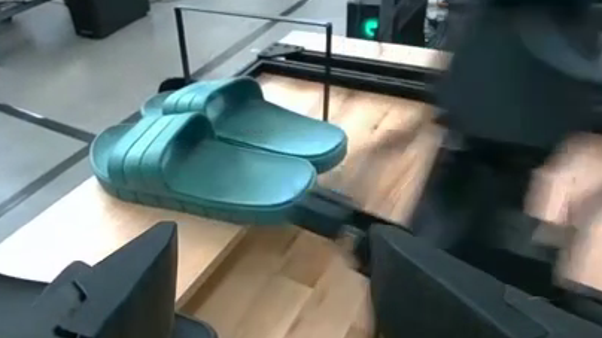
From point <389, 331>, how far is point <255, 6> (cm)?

Roughly 399.9cm in a straight line.

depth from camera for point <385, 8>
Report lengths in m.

Point <385, 8> sits about 1.915m away.

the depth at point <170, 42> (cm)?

Roughly 332.7cm from the viewpoint.

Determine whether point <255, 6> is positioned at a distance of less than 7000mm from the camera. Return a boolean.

true

